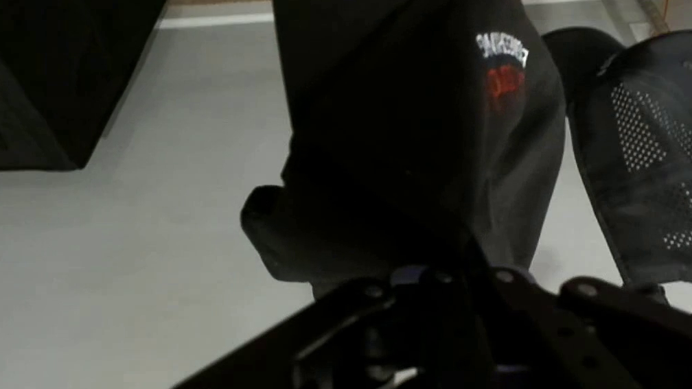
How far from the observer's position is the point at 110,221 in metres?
0.967

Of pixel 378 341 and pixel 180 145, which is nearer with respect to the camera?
pixel 378 341

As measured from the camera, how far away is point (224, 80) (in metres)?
1.231

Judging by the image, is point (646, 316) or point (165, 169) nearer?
point (646, 316)

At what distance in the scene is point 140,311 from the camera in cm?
83.4

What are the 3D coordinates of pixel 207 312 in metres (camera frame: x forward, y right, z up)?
(0.821, -0.226, -0.193)

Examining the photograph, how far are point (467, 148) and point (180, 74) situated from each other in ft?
4.024

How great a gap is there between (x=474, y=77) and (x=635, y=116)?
0.263 m

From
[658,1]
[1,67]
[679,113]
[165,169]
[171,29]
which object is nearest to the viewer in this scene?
[679,113]

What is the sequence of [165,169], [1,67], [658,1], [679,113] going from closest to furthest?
[679,113]
[1,67]
[165,169]
[658,1]

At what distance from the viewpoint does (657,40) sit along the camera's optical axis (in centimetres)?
38.7

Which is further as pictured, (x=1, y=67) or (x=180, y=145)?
(x=180, y=145)

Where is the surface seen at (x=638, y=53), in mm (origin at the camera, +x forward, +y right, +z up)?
(385, 224, 108)

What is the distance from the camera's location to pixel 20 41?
78.9 cm

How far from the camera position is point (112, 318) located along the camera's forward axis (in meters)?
0.830

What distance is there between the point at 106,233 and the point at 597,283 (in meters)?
0.973

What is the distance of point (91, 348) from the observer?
799 mm

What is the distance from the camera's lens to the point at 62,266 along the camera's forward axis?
908 millimetres

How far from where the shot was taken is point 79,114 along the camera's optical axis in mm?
924

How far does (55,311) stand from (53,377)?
0.396 ft

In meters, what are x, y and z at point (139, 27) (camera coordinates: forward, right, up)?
(1.153, -0.461, 0.374)

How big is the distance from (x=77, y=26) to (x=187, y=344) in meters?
0.600

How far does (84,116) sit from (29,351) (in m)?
0.414
